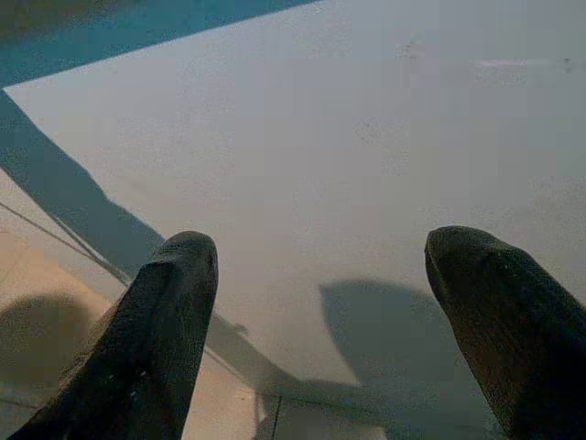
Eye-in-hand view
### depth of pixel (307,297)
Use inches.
13.2 in.

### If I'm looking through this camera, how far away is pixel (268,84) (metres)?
0.169 m.

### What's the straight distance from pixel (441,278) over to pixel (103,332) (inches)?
3.0 in.

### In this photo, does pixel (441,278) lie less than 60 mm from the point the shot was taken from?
No.

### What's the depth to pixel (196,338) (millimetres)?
81 mm.

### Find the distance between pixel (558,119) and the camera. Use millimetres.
149 mm.

